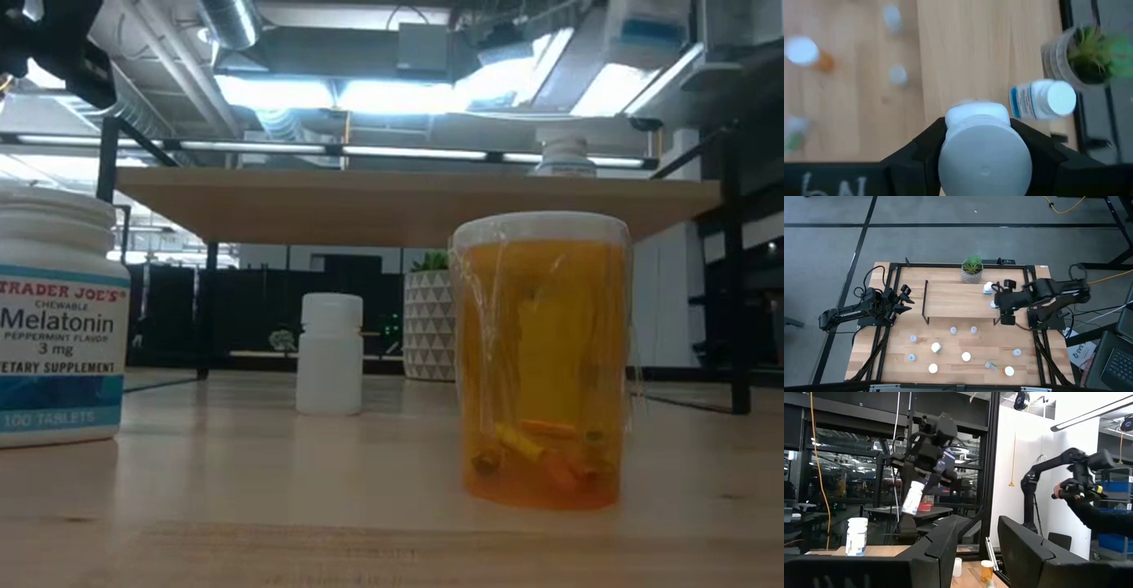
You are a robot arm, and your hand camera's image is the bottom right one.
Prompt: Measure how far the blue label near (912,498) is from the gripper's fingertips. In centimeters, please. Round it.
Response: 36

